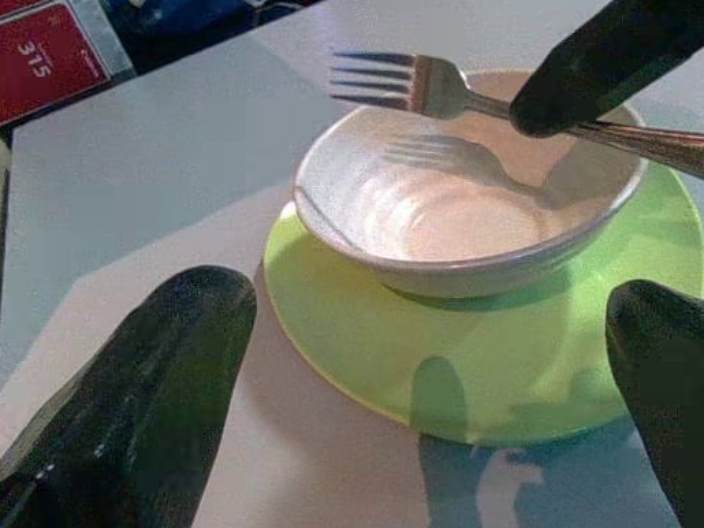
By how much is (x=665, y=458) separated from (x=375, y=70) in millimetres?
202

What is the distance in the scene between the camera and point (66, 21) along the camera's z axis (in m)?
0.650

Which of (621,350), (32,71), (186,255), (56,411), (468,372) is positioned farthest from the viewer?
(32,71)

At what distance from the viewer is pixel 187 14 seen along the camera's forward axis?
29.18 inches

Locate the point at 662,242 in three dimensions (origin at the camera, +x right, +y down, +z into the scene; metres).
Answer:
(0.142, -0.010, 0.247)

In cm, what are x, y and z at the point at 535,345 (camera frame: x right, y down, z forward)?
(7.5, 3.3, 22.7)

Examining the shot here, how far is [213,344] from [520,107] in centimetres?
16.4

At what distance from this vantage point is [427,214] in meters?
0.292

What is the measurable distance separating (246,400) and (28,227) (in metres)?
0.297

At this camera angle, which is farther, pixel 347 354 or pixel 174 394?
pixel 347 354

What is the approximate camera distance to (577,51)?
181mm

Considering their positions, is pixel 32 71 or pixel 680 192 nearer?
pixel 680 192

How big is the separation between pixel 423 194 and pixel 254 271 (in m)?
0.104

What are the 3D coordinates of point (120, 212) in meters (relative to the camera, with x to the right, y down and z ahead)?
(-0.173, -0.039, 0.427)

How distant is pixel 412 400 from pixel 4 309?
29.0 cm

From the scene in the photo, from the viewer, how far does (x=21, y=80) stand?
2.151ft

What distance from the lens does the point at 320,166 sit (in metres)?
0.272

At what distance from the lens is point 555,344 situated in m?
0.225

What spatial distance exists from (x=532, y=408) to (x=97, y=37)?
681 mm

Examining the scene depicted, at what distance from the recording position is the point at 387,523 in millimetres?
202

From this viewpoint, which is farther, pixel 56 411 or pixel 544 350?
pixel 544 350

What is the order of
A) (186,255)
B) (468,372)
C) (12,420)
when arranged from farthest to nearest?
1. (186,255)
2. (12,420)
3. (468,372)

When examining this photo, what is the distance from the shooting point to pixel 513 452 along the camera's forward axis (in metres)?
0.207
